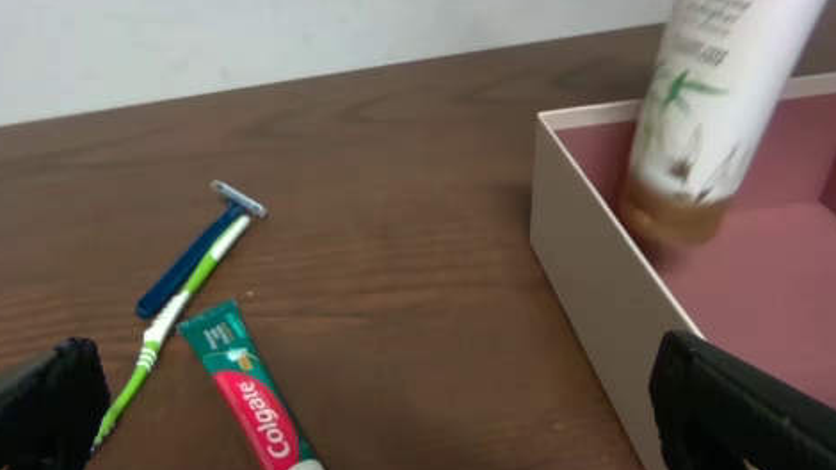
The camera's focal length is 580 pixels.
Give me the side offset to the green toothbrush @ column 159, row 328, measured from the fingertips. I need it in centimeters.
left 11.4 cm
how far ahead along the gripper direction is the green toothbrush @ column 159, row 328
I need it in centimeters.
17.6 cm
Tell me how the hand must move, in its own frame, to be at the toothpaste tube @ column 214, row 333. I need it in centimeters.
left 8.1 cm / down 15.0 cm / forward 16.9 cm
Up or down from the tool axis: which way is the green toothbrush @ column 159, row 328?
down
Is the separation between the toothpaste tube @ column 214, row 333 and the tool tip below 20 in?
yep
